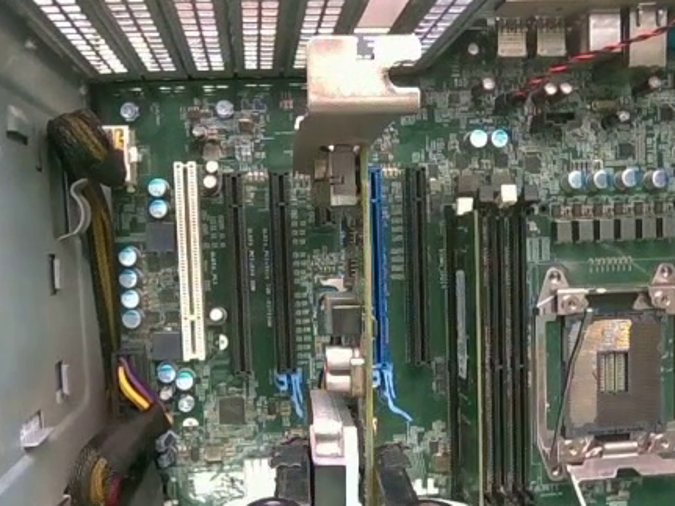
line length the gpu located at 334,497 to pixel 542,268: 199 mm.
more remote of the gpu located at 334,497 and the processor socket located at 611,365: The processor socket.
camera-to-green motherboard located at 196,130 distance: 265 mm.
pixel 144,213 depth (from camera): 272 mm.
